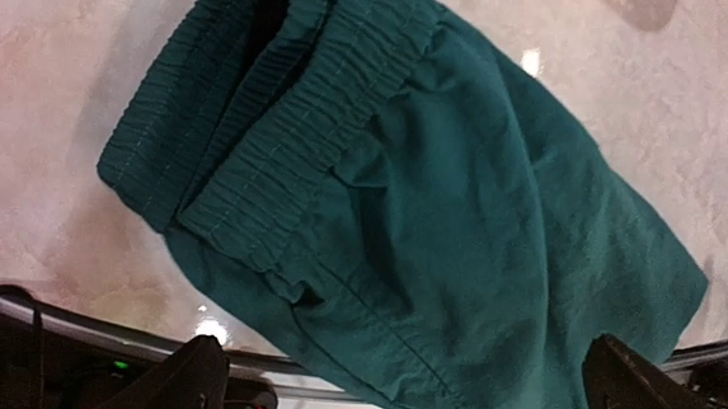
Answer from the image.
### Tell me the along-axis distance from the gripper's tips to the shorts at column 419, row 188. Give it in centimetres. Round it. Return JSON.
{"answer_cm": 13}

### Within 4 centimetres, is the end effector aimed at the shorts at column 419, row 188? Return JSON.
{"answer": true}

